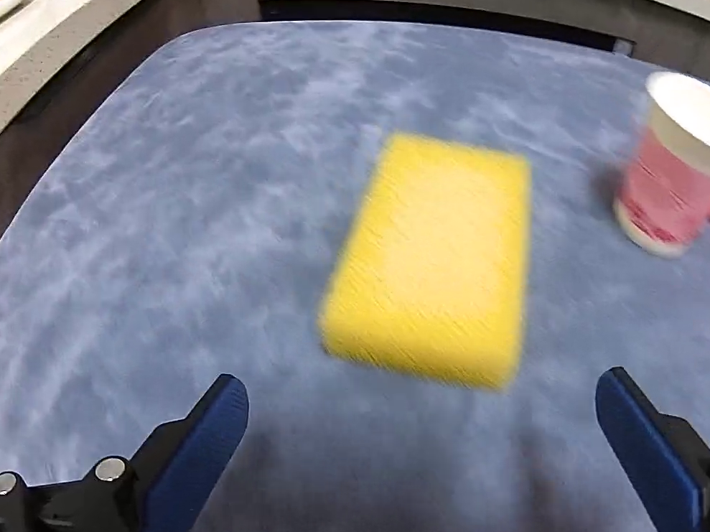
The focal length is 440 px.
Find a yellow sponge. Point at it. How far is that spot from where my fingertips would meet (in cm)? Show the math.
Where the fingertips would meet: pixel (416, 361), depth: about 13.1 cm
Yellow sponge: pixel (428, 268), depth: about 17.7 cm
Ahead = object depth - fingertip depth = 17.7 - 13.1 = 4.6 cm
Right of the fingertips: about 0.4 cm
Down from the fingertips: about -2.6 cm
Distance = sqrt(ahead^2 + right^2 + down^2) = sqrt(4.6^2 + 0.4^2 + (-2.6)^2) = 5.3 cm
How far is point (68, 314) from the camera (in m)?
0.178
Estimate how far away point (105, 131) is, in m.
0.278
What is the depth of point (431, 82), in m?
0.323
